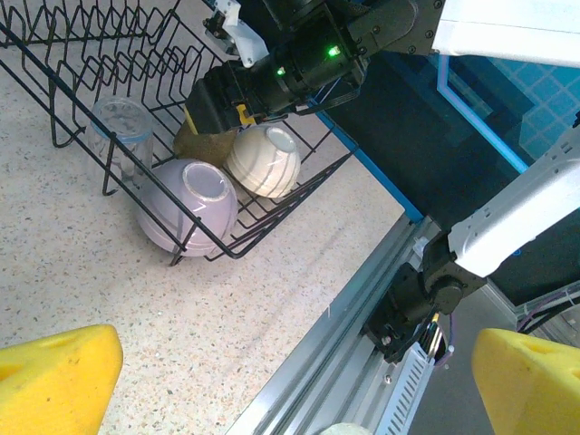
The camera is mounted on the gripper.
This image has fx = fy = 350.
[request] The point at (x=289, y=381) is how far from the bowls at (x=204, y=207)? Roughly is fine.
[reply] 22 centimetres.
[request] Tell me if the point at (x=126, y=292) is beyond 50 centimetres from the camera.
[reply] Nope.
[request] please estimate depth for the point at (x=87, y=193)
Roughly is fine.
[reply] 39 centimetres.
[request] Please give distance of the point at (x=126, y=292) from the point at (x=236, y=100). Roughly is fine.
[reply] 22 centimetres.
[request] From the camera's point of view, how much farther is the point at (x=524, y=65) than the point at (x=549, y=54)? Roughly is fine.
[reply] 33 centimetres.
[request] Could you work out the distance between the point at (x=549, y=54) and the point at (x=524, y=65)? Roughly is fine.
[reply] 41 centimetres.
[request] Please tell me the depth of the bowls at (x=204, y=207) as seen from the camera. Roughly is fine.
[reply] 36 centimetres.
